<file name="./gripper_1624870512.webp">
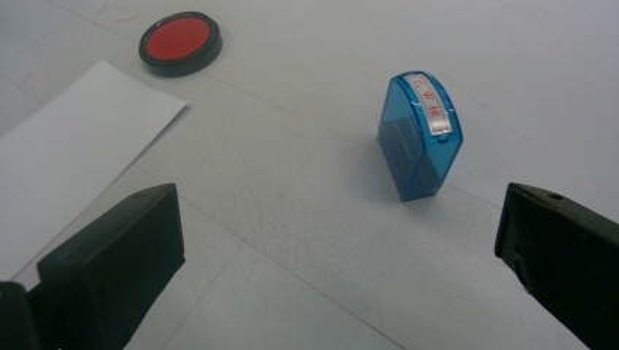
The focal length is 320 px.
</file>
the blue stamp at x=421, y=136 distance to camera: 0.14 m.
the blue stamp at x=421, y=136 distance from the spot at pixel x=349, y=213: 0.06 m.
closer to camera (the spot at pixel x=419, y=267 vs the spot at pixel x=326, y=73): The spot at pixel x=419, y=267.
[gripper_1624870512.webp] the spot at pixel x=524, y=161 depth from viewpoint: 0.19 m.
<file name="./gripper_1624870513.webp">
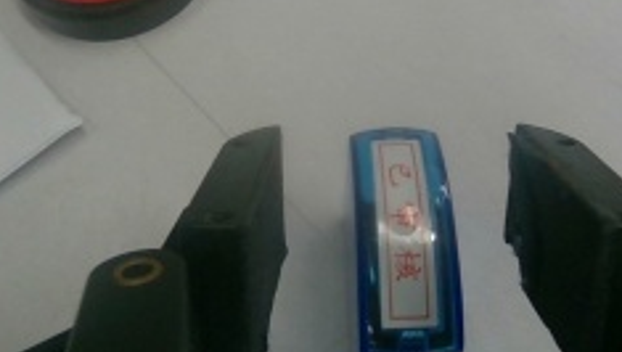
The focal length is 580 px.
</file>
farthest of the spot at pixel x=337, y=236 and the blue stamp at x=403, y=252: The spot at pixel x=337, y=236.
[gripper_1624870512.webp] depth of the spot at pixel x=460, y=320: 0.15 m.
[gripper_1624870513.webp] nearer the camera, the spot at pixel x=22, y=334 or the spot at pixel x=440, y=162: The spot at pixel x=440, y=162.
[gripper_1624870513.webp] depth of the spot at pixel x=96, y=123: 0.19 m.
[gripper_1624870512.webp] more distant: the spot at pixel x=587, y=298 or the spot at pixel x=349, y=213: The spot at pixel x=349, y=213.
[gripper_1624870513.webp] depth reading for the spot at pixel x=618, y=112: 0.18 m.
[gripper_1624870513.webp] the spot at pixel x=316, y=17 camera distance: 0.20 m.
